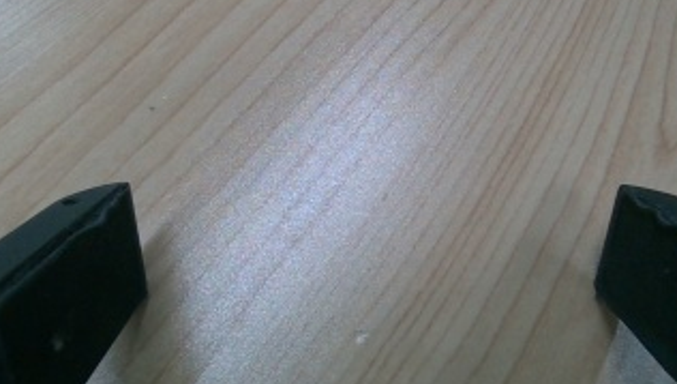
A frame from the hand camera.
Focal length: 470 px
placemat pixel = Not found
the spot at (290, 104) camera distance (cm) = 11.4
